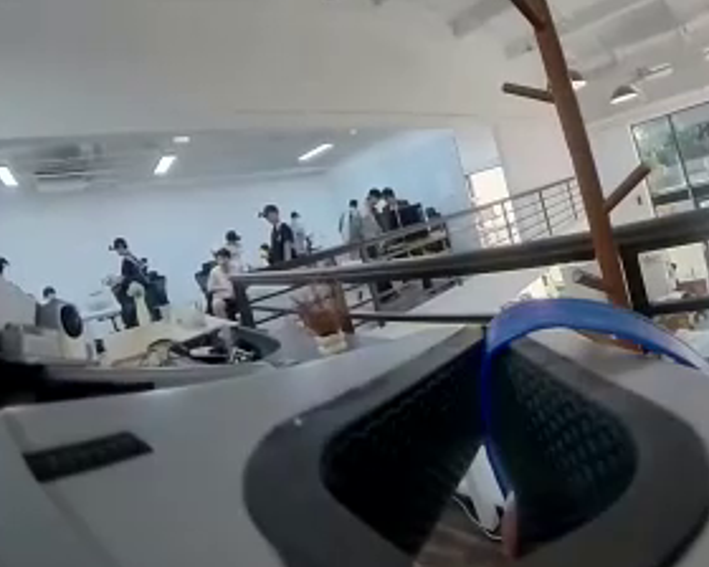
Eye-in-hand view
The range from the camera to pixel [690, 127] is 4.30 m.
In terms of distance to the camera, between pixel [340, 74] and pixel [533, 77] the larger belongs to pixel [533, 77].
Seen from the camera, of pixel [679, 130] and pixel [586, 434] the further one is pixel [679, 130].
Straight-line distance, pixel [340, 74] to pixel [586, 434]: 4.25 m.
Along the camera's viewing axis, pixel [348, 24] is 3.62 m out.
From the look of it, pixel [383, 46] is 3.88 m from the camera.
